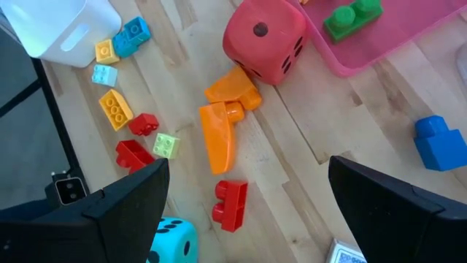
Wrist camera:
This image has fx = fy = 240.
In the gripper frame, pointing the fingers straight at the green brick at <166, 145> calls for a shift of 11 centimeters to the left and 9 centimeters down.
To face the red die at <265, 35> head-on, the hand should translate 3 centimeters to the right and 6 centimeters up.
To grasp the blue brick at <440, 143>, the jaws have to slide right.
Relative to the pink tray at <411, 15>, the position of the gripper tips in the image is lower.
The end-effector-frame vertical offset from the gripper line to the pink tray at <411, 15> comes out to 9 centimeters up.
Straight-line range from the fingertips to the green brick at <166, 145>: 27 centimeters.
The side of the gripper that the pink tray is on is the right.
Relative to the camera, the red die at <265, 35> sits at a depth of 27 centimeters.
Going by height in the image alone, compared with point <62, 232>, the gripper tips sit higher.
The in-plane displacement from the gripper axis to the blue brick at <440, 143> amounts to 21 centimeters to the right and 5 centimeters down.
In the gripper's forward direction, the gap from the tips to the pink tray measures 23 centimeters.
